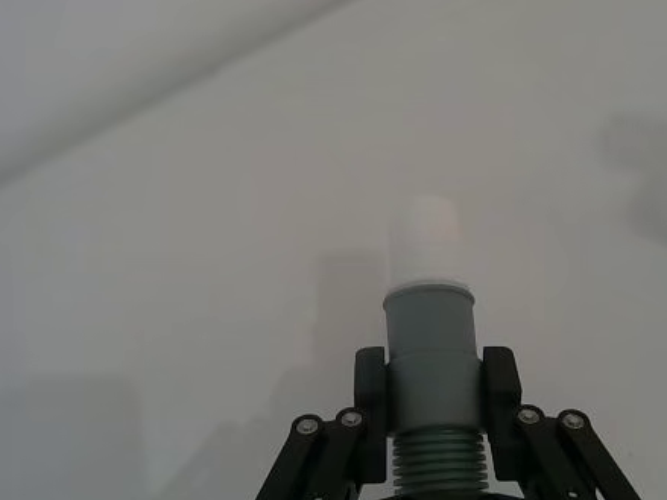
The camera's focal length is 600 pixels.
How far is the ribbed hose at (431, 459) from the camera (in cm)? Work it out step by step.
Actual size ≈ 2.3 cm
Endpoints: (393, 461), (483, 457)
Apparent size = √((483 − 393)² + (461 − 457)²) = 90 px
Distance = focal length × actual size ÷ apparent size = 600 × 2.3 ÷ 90 = 15.3 cm
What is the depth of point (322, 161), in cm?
27.5
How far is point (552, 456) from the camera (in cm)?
13.3
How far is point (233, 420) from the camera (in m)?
0.22
